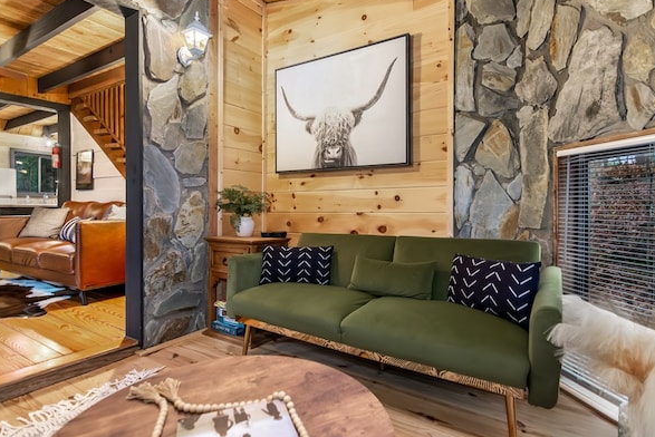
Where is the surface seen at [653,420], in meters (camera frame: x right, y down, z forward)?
(0.93, 0.58, 1.03)

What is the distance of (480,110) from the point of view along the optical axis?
7.84 feet

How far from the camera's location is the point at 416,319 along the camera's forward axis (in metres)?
1.77

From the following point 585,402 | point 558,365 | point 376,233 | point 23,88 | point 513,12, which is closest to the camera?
point 558,365

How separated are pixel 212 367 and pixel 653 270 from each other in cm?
187

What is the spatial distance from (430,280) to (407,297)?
0.17 m

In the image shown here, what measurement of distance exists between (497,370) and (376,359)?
1.87 feet

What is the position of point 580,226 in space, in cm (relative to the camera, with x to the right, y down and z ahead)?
(137, 4, 194)

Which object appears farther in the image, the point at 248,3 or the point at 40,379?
the point at 248,3

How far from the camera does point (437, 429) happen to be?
166 cm

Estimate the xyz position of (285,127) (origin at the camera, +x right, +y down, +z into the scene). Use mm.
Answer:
(-385, -832, 3283)

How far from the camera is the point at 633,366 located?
1.10 meters

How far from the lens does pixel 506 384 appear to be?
1460 millimetres

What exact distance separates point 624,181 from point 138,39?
2.99 m

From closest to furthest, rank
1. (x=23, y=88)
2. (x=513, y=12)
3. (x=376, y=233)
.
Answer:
1. (x=513, y=12)
2. (x=376, y=233)
3. (x=23, y=88)

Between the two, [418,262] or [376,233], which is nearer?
[418,262]

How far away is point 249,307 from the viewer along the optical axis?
2279 mm

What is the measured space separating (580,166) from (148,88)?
2.76m

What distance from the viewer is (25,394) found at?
1982mm

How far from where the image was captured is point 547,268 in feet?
6.46

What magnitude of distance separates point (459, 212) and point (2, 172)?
27.6ft

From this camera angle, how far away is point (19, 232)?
4.53m

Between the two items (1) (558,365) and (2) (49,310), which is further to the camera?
(2) (49,310)
